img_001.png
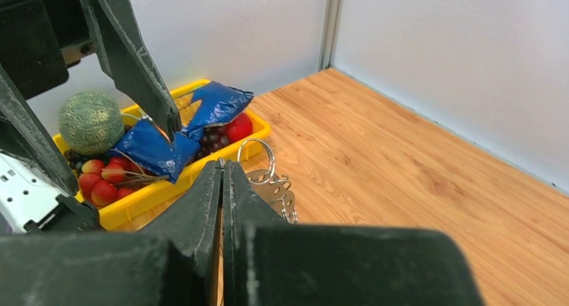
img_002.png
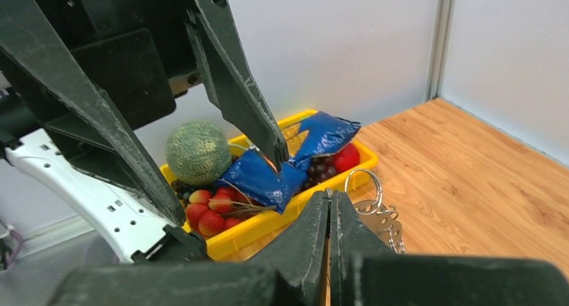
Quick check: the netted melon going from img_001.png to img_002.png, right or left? right
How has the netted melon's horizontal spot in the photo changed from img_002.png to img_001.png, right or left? left
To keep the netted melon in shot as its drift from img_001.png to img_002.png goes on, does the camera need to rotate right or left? right
